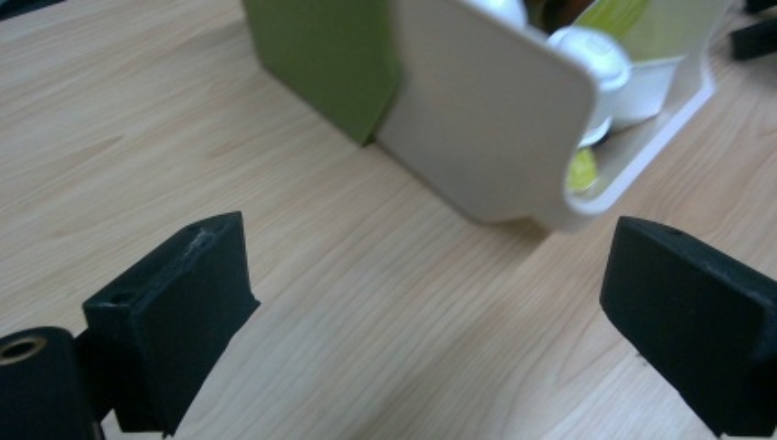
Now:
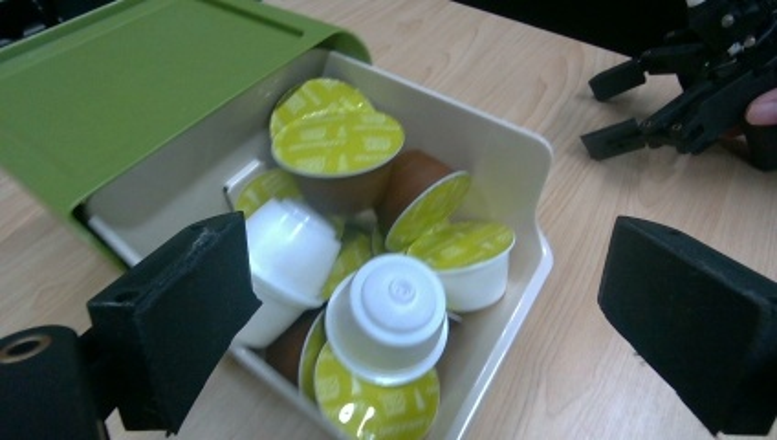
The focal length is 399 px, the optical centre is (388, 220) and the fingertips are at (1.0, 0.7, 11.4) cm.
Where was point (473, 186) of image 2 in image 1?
[646, 13]
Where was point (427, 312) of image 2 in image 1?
[617, 68]
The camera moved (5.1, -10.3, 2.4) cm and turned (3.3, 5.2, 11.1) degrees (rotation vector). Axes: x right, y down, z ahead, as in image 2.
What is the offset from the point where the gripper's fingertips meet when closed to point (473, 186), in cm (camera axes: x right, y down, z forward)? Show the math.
Same point in image 1: (646, 13)
Lens distortion: small
Without the rotation = (646, 13) rotated by (-3.3, -5.2, -11.1) degrees = (553, 12)
Disparity in y = 12 - 186 = -174 px
Pixels from centre = 12 - 220 = -208 px
Depth = (focal length * move down - pixels from centre * move ahead) / disparity = (399 * (-10.3) - (-208) * 2.4) / (-174) = (-4109.7 - (-499.2)) / (-174) = -3610.5 / (-174) = 20.8 cm
Right of the camera = (x - centre x) * depth / focal length = (473 - 388) * 20.8 / 399 = 4.4 cm
Down from the camera = (y - centre y) * depth / focal length = (186 - 220) * 20.8 / 399 = -1.8 cm
From the fingertips = (right, down, depth) - fingertips = (4.4, -1.8, 20.8) - (1.0, 0.7, 11.4) = (3.4, -2.5, 9.4) cm
Is that point where the fingertips would close? no
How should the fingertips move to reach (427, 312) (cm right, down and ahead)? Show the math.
Same point in image 1: (617, 68)
Lens distortion: small
Without the rotation = (617, 68) rotated by (-3.3, -5.2, -11.1) degrees = (538, 64)
Disparity in y = 64 - 312 = -248 px
Pixels from centre = 64 - 220 = -156 px
Depth = (focal length * move down - pixels from centre * move ahead) / disparity = (399 * (-10.3) - (-156) * 2.4) / (-248) = (-4109.7 - (-374.4)) / (-248) = -3735.3 / (-248) = 15.1 cm
Right of the camera = (x - centre x) * depth / focal length = (427 - 388) * 15.1 / 399 = 1.5 cm
Down from the camera = (y - centre y) * depth / focal length = (312 - 220) * 15.1 / 399 = 3.5 cm
From the fingertips = (right, down, depth) - fingertips = (1.5, 3.5, 15.1) - (1.0, 0.7, 11.4) = (0.5, 2.8, 3.7) cm
Is that point where the fingertips would close? no
